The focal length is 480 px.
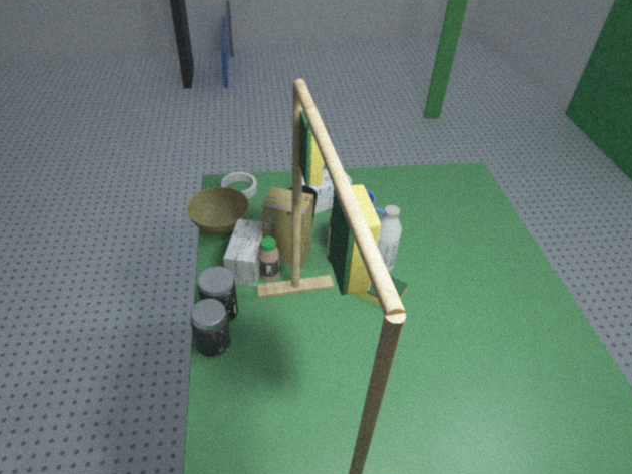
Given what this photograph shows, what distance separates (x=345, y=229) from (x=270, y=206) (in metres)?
0.456

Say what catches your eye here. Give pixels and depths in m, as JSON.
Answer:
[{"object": "jar", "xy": [210, 327], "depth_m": 0.834}, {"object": "box", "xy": [280, 222], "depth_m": 0.999}]

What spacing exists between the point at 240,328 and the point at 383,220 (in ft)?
1.181

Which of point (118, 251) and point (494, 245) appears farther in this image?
point (118, 251)

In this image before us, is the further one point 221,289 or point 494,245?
point 494,245

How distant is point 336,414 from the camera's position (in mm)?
827

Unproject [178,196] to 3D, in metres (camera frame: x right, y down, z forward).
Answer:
(-0.782, -0.228, 2.730)

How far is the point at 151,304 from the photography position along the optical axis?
2165 millimetres

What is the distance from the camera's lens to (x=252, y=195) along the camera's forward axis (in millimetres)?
1248

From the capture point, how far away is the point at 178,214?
261.7 centimetres

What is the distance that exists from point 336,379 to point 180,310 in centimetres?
142.7

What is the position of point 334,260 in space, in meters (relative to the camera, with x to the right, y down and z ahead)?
(0.023, 0.030, 0.620)

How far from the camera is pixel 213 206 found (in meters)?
1.188

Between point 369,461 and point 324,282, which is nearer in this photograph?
point 369,461

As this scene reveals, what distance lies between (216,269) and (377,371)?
1.723ft

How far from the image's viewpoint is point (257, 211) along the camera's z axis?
1206 millimetres

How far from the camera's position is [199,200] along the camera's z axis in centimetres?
116.5

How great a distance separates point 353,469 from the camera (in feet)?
2.041
